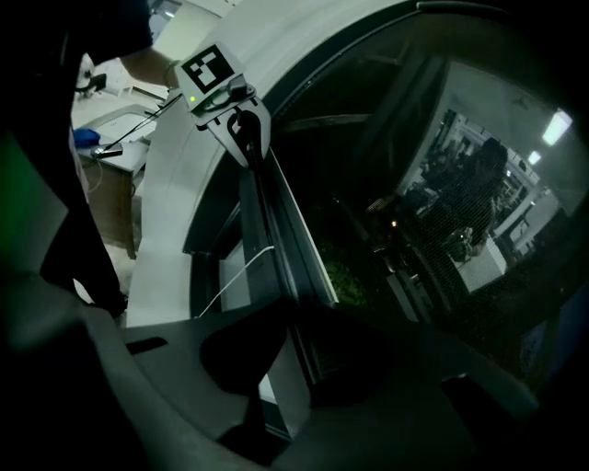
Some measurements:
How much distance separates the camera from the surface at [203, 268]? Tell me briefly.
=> The surface at [203, 268] sits about 625 millimeters away.
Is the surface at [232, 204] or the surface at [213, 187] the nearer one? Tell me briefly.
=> the surface at [213, 187]
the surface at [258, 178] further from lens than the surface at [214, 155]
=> no
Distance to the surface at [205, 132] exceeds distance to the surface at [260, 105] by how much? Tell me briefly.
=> Around 132 millimeters deeper.
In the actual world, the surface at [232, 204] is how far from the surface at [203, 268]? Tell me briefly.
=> Roughly 413 millimeters.
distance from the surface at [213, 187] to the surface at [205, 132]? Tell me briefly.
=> Approximately 170 millimeters.
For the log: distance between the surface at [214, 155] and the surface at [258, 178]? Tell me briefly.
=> I get 287 millimeters.
